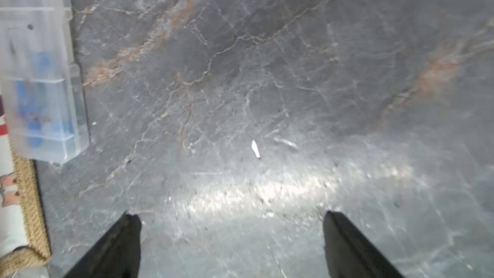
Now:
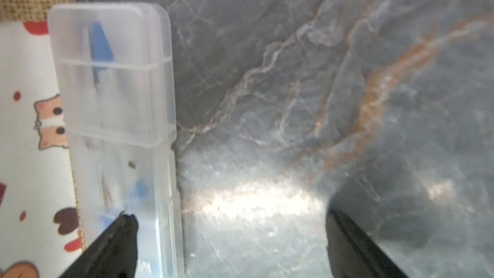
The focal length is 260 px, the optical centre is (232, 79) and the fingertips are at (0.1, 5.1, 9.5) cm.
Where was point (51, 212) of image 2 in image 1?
out of view
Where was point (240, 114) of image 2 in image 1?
out of view
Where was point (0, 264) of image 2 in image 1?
out of view
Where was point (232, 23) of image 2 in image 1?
out of view
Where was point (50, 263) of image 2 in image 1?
out of view
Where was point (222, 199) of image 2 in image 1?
[109, 67]
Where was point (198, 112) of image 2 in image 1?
out of view
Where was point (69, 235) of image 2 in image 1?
out of view
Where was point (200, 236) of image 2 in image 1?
[97, 103]
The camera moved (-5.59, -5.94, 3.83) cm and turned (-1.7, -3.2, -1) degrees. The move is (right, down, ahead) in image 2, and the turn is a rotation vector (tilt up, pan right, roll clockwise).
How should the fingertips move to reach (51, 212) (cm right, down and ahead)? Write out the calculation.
In image 1: out of view, so can't triangulate
Estimated depth: about 11.6 cm
Right of the camera: about -8.1 cm
Down from the camera: about 5.6 cm
From the fingertips = (right, down, depth) - fingertips = (-8.1, 5.6, 11.6) - (0.1, 5.1, 9.5) = (-8.2, 0.5, 2.1) cm
Is that point where the fingertips would close? no
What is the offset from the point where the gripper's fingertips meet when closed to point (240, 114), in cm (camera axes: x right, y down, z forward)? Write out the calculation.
In image 1: out of view, so can't triangulate
Estimated depth: about 9.8 cm
Right of the camera = (x - centre x) * depth / focal length = (240 - 232) * 9.8 / 260 = 0.3 cm
Down from the camera = (y - centre y) * depth / focal length = (114 - 79) * 9.8 / 260 = 1.3 cm
From the fingertips = (right, down, depth) - fingertips = (0.3, 1.3, 9.8) - (0.1, 5.1, 9.5) = (0.2, -3.8, 0.3) cm
Is that point where the fingertips would close? no
